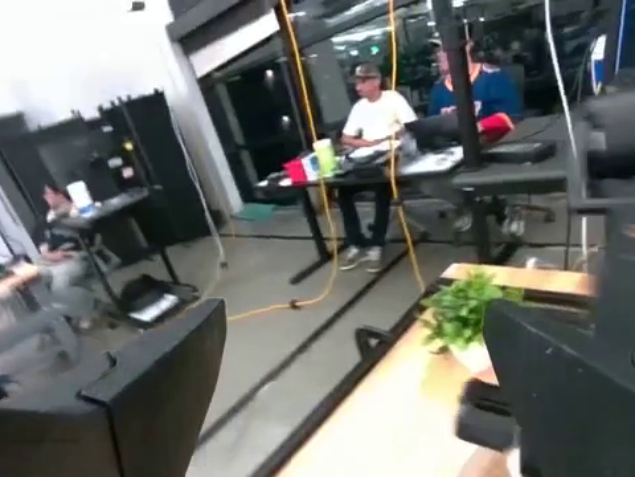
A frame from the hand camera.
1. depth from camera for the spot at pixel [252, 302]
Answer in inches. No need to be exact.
129 in
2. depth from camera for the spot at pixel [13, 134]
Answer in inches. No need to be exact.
159 in
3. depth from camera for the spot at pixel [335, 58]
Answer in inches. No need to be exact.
158 in
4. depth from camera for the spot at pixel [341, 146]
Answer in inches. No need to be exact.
118 in
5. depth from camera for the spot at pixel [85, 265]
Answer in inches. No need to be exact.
129 in
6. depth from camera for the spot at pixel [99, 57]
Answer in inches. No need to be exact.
181 in
